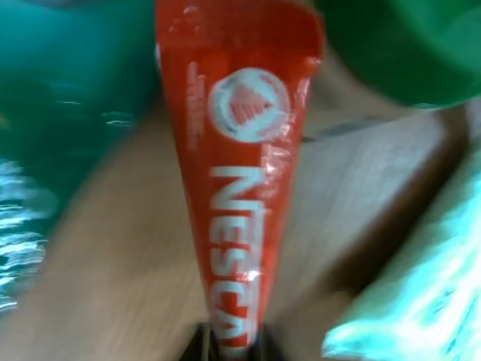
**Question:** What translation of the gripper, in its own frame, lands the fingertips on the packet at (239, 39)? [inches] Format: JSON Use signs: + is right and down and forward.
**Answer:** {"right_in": 0.0, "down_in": -2.7, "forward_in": -0.4}

